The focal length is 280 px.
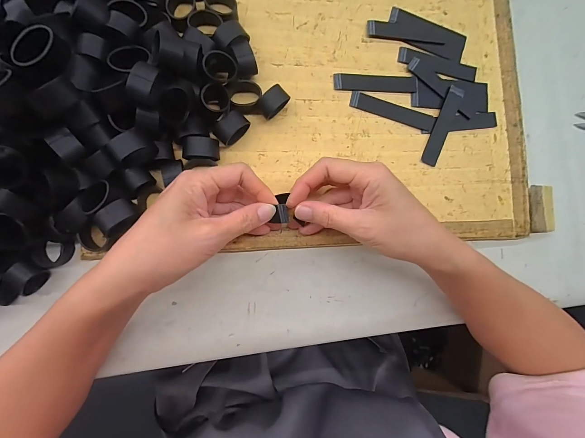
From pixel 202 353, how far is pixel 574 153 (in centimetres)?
49.2

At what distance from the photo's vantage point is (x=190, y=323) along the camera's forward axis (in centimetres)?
27.0

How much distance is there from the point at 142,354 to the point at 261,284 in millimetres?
126

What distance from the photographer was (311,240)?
0.927ft

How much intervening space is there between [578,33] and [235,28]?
1.412 feet

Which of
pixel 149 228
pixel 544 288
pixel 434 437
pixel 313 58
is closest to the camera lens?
pixel 149 228

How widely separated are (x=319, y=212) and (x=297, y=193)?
0.025m

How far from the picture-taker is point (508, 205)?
1.038ft

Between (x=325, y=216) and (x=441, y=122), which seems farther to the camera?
(x=441, y=122)

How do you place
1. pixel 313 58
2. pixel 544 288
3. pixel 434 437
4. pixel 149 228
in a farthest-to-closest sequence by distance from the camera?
1. pixel 544 288
2. pixel 313 58
3. pixel 434 437
4. pixel 149 228

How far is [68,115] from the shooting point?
0.207 metres

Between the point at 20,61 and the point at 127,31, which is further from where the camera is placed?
the point at 127,31

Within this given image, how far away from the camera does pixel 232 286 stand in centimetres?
28.2

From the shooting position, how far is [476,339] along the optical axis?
0.301m

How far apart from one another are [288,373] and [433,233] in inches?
9.45

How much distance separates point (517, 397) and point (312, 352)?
20.7 centimetres

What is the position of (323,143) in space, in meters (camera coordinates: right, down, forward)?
(0.033, -0.079, 0.292)

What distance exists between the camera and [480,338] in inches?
11.58

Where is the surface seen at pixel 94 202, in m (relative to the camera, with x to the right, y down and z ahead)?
(-0.155, -0.013, 0.220)

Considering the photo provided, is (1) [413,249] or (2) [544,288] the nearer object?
(1) [413,249]

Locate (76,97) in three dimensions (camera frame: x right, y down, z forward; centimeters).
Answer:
(-15.7, -8.9, 20.5)

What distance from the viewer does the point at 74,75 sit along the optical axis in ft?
0.711

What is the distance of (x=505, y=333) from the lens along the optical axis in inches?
10.43
